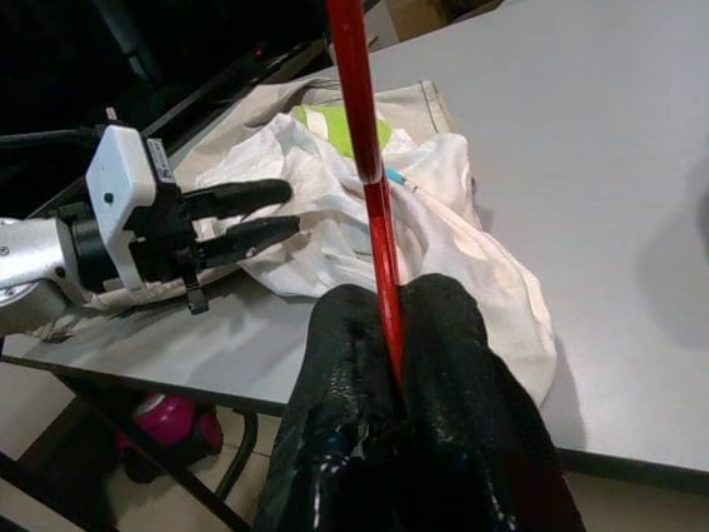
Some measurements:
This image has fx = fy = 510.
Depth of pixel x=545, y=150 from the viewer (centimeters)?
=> 38.9 centimeters from the camera.
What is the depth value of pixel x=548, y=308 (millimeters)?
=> It's roughly 255 millimeters from the lens.
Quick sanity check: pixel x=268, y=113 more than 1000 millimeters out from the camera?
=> no
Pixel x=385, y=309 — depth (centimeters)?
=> The camera is 8.0 centimeters from pixel x=385, y=309.
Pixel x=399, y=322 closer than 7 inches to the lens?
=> yes
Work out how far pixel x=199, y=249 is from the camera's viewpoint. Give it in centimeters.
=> Maybe 31.4 centimeters.
